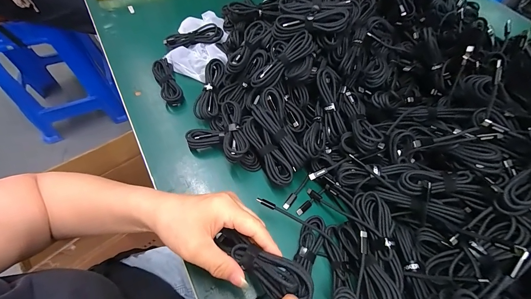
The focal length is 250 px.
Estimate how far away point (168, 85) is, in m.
0.441
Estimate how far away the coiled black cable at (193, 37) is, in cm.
49.9
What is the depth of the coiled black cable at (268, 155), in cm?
36.7
